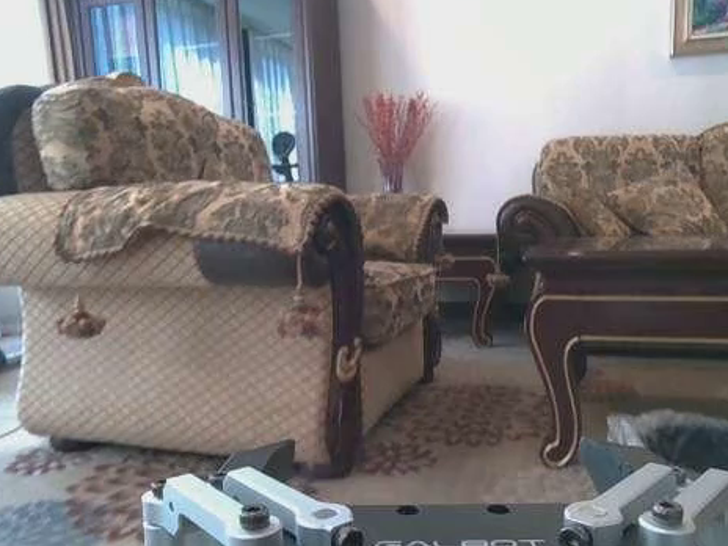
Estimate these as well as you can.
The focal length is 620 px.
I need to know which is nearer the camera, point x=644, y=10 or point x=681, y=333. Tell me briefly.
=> Point x=681, y=333.
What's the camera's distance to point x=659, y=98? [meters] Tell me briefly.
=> Roughly 3.14 metres from the viewpoint.
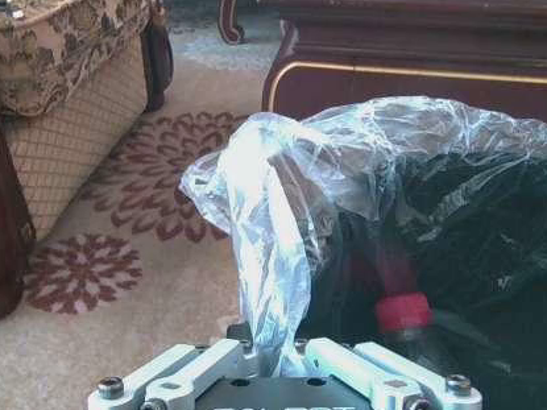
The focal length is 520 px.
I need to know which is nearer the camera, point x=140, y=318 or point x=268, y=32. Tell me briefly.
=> Point x=140, y=318.
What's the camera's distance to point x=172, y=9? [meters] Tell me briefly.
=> Roughly 2.35 metres from the viewpoint.
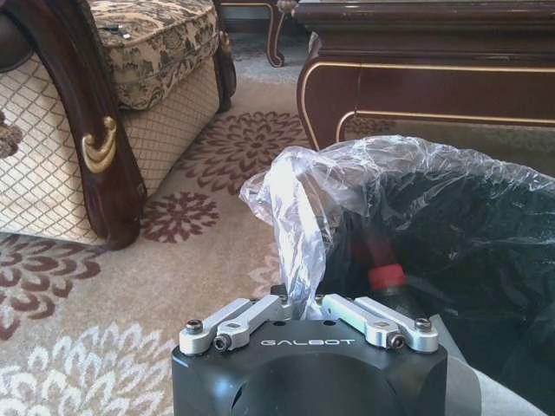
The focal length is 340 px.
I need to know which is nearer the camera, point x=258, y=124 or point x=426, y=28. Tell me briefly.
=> Point x=426, y=28.
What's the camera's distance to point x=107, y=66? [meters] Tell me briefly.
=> Roughly 0.71 metres from the viewpoint.
